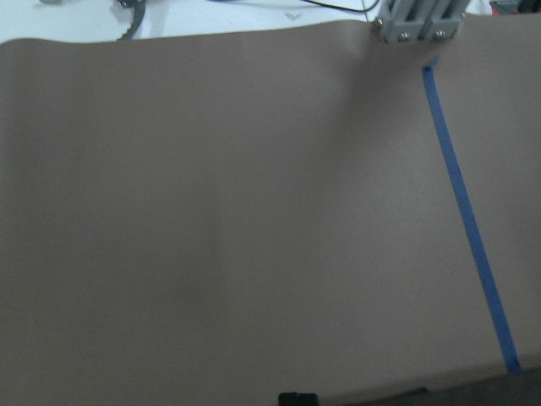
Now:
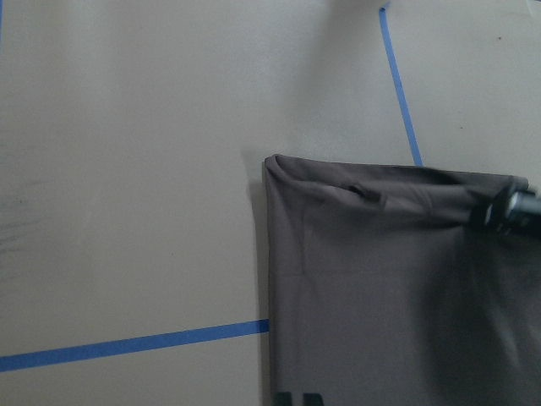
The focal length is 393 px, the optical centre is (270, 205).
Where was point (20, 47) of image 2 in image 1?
out of view
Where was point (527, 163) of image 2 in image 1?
out of view
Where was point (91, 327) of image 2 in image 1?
out of view
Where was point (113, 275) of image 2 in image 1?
out of view
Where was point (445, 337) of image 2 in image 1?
out of view
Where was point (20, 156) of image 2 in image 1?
out of view
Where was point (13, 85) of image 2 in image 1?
out of view
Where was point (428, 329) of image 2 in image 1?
out of view
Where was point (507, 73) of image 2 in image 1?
out of view
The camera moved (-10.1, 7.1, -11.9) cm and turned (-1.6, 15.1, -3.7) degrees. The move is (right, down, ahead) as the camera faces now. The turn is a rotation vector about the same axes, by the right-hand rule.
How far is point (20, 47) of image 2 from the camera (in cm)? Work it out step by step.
In image 1: out of view, so can't triangulate
Depth ≈ 33.5 cm
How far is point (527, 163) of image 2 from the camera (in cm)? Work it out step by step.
In image 1: out of view, so can't triangulate
Depth ≈ 46.9 cm
